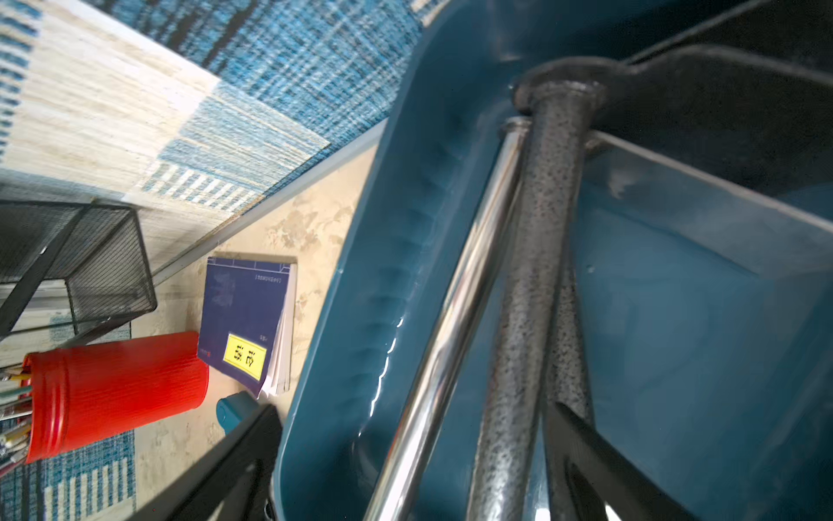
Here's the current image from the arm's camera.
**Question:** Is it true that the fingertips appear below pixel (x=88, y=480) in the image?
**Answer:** no

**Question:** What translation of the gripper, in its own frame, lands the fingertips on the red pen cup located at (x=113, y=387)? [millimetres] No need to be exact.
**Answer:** left by 345 mm, then down by 187 mm, then forward by 173 mm

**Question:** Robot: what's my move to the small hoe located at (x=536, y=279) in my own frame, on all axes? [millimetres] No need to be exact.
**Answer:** right by 47 mm, then up by 31 mm, then forward by 35 mm

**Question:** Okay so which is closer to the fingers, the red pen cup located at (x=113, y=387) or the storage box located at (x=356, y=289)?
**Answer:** the storage box

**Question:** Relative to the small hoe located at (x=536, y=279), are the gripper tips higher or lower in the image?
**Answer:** lower

